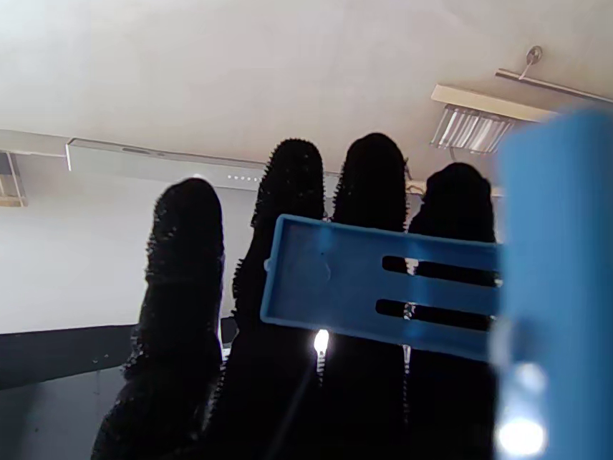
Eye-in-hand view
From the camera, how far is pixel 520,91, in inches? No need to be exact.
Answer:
27
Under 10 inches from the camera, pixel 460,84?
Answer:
nope
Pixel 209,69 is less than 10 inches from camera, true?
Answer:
nope
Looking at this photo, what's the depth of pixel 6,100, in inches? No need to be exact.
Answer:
22
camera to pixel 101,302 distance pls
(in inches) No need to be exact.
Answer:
35
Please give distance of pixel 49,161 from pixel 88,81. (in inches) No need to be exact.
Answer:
6
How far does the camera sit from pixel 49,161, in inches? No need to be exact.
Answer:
24
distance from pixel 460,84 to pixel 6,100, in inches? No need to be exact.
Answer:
26
